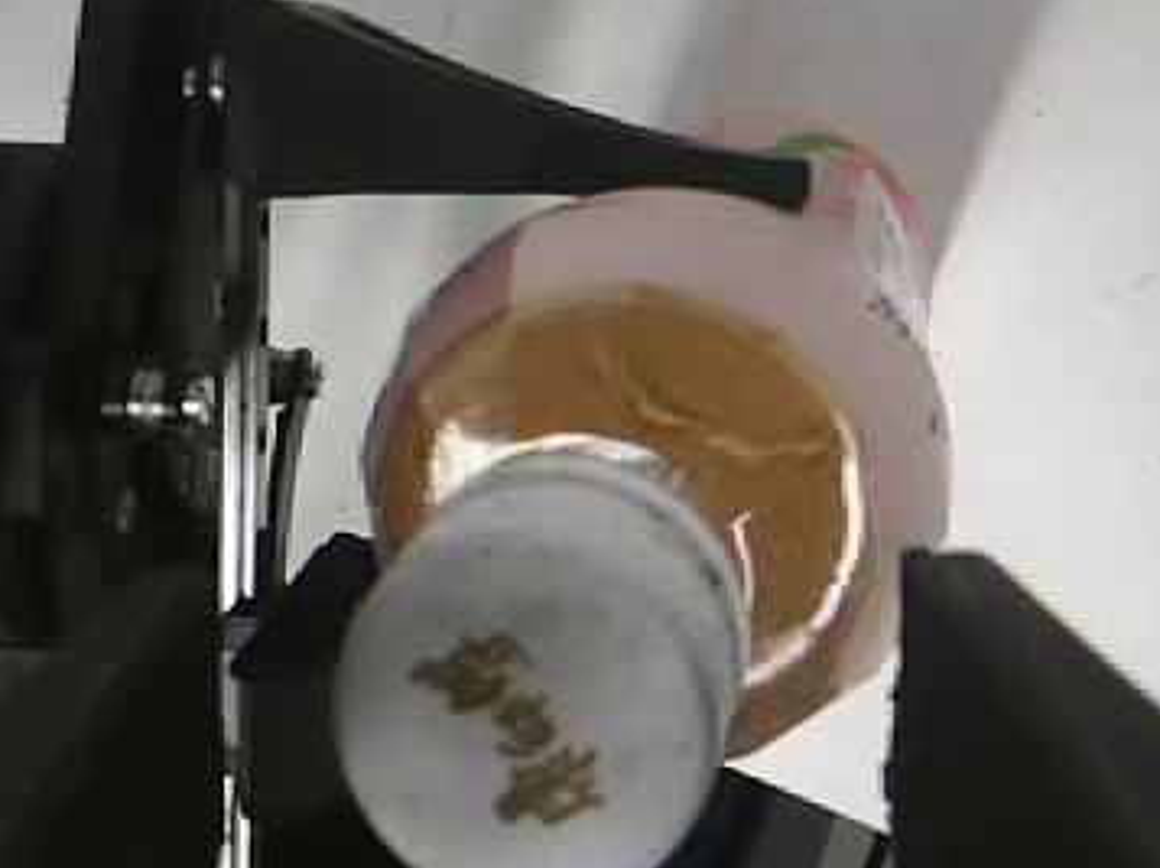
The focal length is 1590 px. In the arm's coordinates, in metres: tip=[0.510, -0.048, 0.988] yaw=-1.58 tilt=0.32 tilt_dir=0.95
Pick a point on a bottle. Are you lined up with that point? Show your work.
Bottle: at (830, 320)
Going straight down, the gripper lands at: (561, 678)
Error right in the picture ≈ 0.016 m
Error up in the picture ≈ 0.018 m
Picture right, in the arm's axes = (cos(yaw), sin(yaw)) = (cos(-1.58), sin(-1.58)) = (-0.009, -1.000)
Picture up, in the arm's axes = (-sin(yaw), cos(yaw)) = (1.000, -0.009)
Move = error right * picture right + error up * picture up = 0.016 * (-0.009, -1.000) + 0.018 * (1.000, -0.009) = (0.018, -0.016) m
Target = tip + move = (0.510, -0.048) + (0.018, -0.016) = (0.528, -0.064) m
Distance to move = sqrt(0.018^2 + (-0.016)^2) = 0.024 m
Lined up (within 0.02 m)? 0.024 >= 0.02, so no
